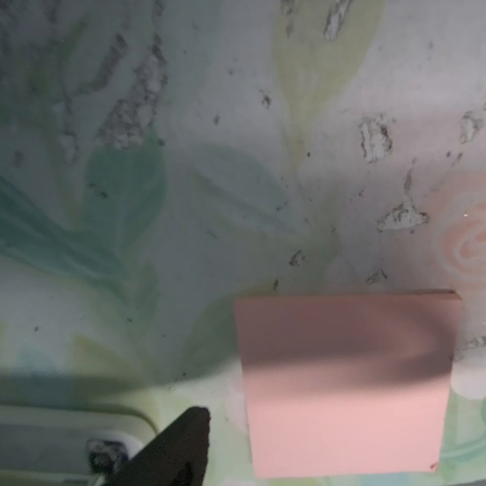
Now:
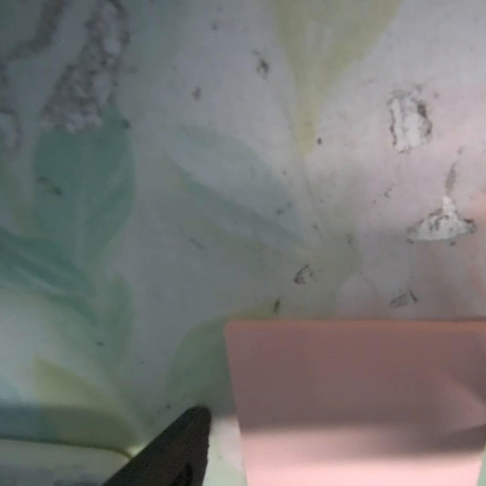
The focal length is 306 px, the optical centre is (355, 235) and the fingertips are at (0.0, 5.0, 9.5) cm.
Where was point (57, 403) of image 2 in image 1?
[89, 373]
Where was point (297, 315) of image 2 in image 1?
[292, 291]
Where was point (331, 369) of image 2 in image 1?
[320, 336]
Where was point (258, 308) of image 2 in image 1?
[261, 286]
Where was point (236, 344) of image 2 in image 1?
[243, 317]
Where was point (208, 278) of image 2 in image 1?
[221, 263]
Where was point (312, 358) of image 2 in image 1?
[304, 327]
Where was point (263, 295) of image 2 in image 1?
[264, 276]
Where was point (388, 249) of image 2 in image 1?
[363, 237]
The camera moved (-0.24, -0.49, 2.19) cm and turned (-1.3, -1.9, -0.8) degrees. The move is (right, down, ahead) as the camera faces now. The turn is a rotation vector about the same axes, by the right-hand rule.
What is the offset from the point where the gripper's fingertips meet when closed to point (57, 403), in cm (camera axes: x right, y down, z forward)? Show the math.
Same point in image 1: (89, 373)
Lens distortion: small
Corrected for the turn = (89, 373) rotated by (1.3, 1.9, 0.8) degrees = (107, 358)
Shift in x = 107 - 57 = 50 px
Pixels from centre = 107 - 355 = -248 px
Depth = (focal length × move right - pixels from centre × move ahead) / shift = (306 × (-0.24) - (-248) × 2.19) / 50 = (-73.44 - (-543.12)) / 50 = 469.68 / 50 = 9.4 cm
Right of the camera ≈ -9.2 cm
Down from the camera ≈ 4.8 cm
Offset = (right, down, depth) - fingertips = (-9.2, 4.8, 9.4) - (0.0, 5.0, 9.5) = (-9.2, -0.2, -0.1) cm
Between the fingers? no
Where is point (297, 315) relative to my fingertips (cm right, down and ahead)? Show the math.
Same point in image 1: (292, 291)
Lens distortion: small
Corrected for the turn = (292, 291) rotated by (1.3, 1.9, 0.8) degrees = (302, 283)
Shift in y = 283 - 315 = -32 px
Pixels from centre = 283 - 235 = 48 px
Depth = (focal length × move down - pixels from centre × move ahead) / shift = (306 × (-0.49) - 48 × 2.19) / (-32) = (-149.94 - 105.12) / (-32) = -255.06 / (-32) = 8.0 cm
Right of the camera = (x - centre x) × depth / focal length = (297 - 355) × 8.0 / 306 = -1.5 cm
Down from the camera = (y - centre y) × depth / focal length = (315 - 235) × 8.0 / 306 = 2.1 cm
Offset = (right, down, depth) - fingertips = (-1.5, 2.1, 8.0) - (0.0, 5.0, 9.5) = (-1.5, -2.9, -1.5) cm
Between the fingers? no
